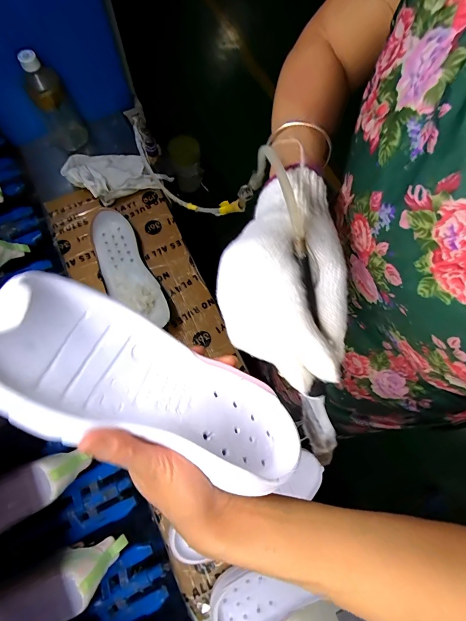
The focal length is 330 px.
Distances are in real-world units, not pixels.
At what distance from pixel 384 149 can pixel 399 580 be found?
0.889ft

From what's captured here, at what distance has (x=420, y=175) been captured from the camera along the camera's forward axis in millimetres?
174

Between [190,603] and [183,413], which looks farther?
[190,603]

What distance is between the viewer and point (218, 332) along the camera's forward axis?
60.2 cm

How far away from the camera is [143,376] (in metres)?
0.24

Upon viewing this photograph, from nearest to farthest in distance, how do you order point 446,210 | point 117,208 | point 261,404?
point 446,210 → point 261,404 → point 117,208

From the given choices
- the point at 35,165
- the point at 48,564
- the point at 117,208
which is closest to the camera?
the point at 48,564

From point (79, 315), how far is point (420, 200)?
0.22 meters

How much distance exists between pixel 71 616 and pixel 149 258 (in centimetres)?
55.3

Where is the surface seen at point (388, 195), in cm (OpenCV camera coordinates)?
(9.7, -7.2, 20.3)

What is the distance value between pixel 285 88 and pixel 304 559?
385mm

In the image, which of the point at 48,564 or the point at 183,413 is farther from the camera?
the point at 48,564

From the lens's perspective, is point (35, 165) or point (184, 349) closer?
point (184, 349)

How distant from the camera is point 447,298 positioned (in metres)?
0.18

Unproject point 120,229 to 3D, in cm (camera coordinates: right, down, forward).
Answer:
(-21.9, -15.8, 63.1)

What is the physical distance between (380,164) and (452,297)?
92mm

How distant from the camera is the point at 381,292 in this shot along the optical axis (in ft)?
0.80

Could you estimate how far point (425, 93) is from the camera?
0.17 m

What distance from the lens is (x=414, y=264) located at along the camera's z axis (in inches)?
7.66

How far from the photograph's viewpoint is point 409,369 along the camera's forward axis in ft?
1.08

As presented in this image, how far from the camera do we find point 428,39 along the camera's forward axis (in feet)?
0.58

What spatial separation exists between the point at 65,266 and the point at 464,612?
682 millimetres

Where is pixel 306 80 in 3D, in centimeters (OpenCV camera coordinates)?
(6.7, -21.0, 29.8)
